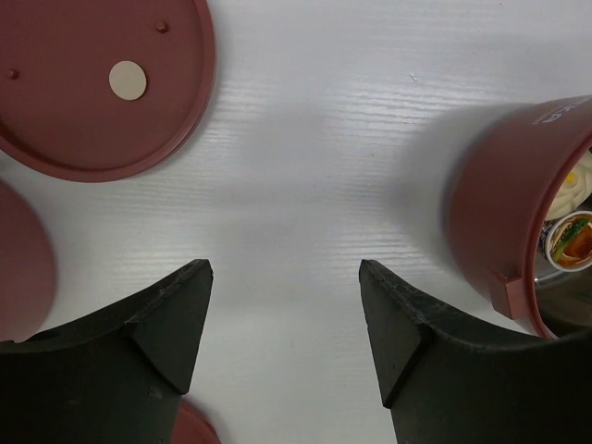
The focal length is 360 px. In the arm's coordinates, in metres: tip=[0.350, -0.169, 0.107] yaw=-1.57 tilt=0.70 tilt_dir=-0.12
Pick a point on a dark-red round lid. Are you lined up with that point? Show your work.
Dark-red round lid: pixel (107, 79)
Spot straight below the gripper: (275, 223)
Gap right in the picture: about -0.095 m
Gap up in the picture: about 0.088 m
Picture right, in the arm's axes = (cos(yaw), sin(yaw)) = (cos(-1.57), sin(-1.57)) = (0.001, -1.000)
Picture up, in the arm's axes = (-sin(yaw), cos(yaw)) = (1.000, 0.001)
Move = gap right * picture right + gap up * picture up = -0.095 * (0.001, -1.000) + 0.088 * (1.000, 0.001) = (0.088, 0.095) m
Goal = tip + move = (0.350, -0.169) + (0.088, 0.095) = (0.438, -0.074) m
Length of the move = sqrt(0.088^2 + 0.095^2) = 0.129 m
Lined up (within 0.02 m)? 0.129 >= 0.02, so no
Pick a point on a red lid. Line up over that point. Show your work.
Red lid: pixel (28, 264)
Spot straight below the gripper: (275, 223)
Gap right in the picture: about -0.148 m
Gap up in the picture: about -0.017 m
Picture right, in the arm's axes = (cos(yaw), sin(yaw)) = (cos(-1.57), sin(-1.57)) = (0.001, -1.000)
Picture up, in the arm's axes = (-sin(yaw), cos(yaw)) = (1.000, 0.001)
Move = gap right * picture right + gap up * picture up = -0.148 * (0.001, -1.000) + (-0.017) * (1.000, 0.001) = (-0.017, 0.148) m
Goal = tip + move = (0.350, -0.169) + (-0.017, 0.148) = (0.333, -0.021) m
Length of the move = sqrt((-0.017)^2 + 0.148^2) = 0.149 m
Lined up before the move (within 0.02 m)? 0.149 >= 0.02, so no
